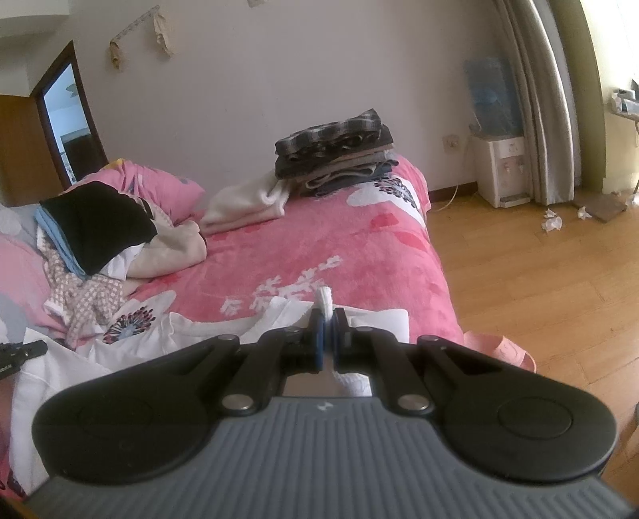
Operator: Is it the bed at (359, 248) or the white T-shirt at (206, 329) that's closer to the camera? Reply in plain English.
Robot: Depth-wise, of the bed at (359, 248) and the white T-shirt at (206, 329), the nearer is the white T-shirt.
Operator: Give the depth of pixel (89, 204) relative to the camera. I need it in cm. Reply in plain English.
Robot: The depth of pixel (89, 204) is 51.9 cm.
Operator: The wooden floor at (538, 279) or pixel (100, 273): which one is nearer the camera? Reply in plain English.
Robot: Out of the wooden floor at (538, 279) and pixel (100, 273), closest to the camera is pixel (100, 273).
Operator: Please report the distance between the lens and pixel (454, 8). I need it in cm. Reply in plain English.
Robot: Pixel (454, 8) lies at roughly 106.6 cm from the camera.
